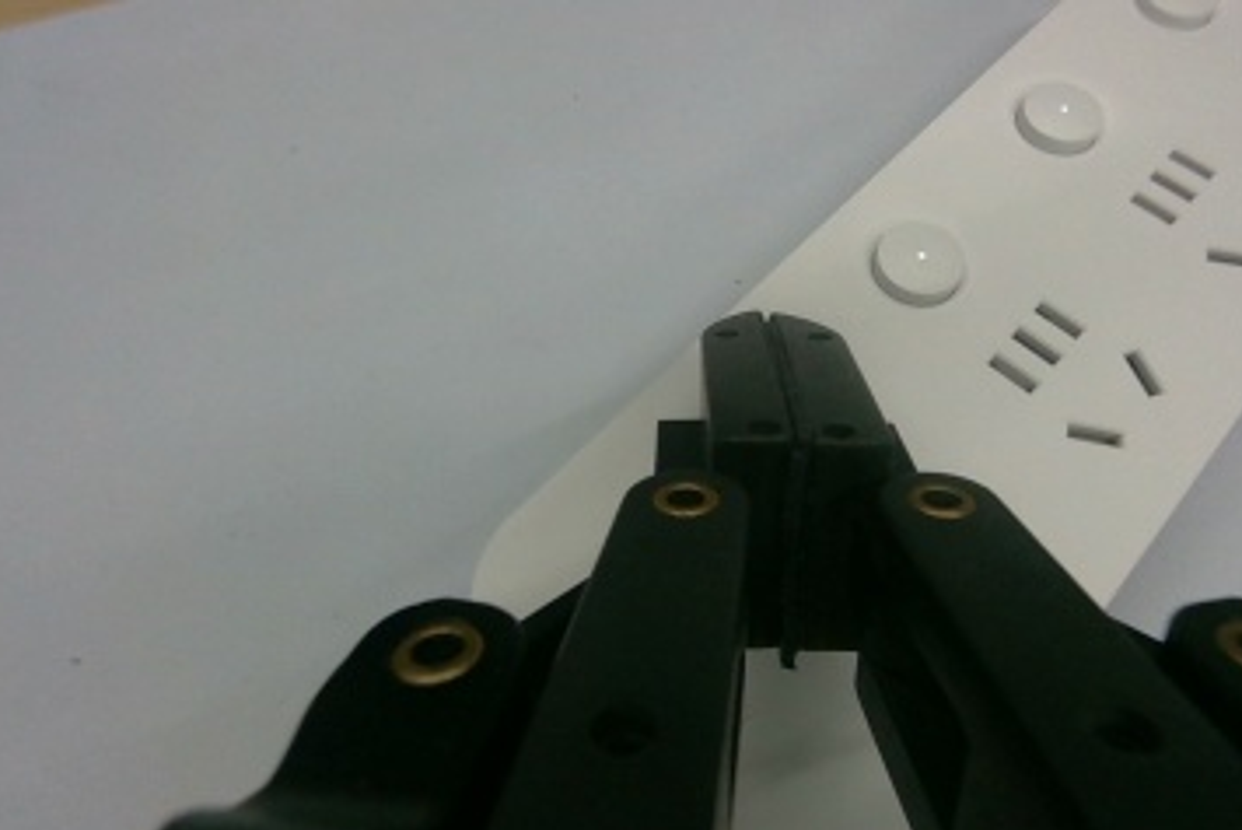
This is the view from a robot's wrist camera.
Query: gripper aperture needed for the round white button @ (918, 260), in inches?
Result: 0.6 inches.
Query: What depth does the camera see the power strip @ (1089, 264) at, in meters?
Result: 0.122 meters.
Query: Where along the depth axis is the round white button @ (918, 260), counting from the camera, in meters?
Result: 0.121 meters.
